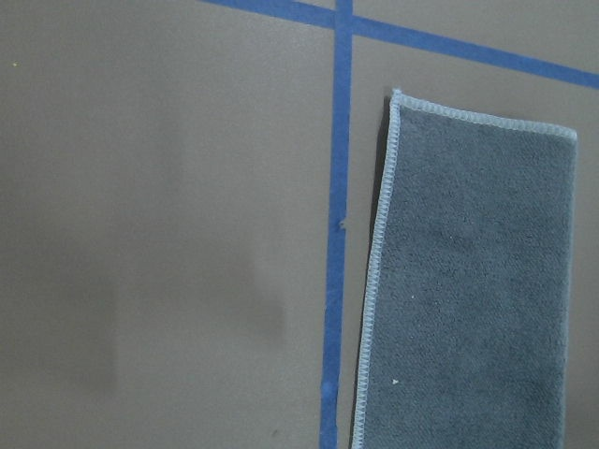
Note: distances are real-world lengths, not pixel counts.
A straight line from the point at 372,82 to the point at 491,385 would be 180 millimetres long.
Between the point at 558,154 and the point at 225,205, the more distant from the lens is the point at 558,154.
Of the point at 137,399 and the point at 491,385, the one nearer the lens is the point at 137,399.
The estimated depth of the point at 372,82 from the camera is 227 millimetres.
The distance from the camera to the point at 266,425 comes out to 208 millimetres.
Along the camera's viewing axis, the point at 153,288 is 190 millimetres out.
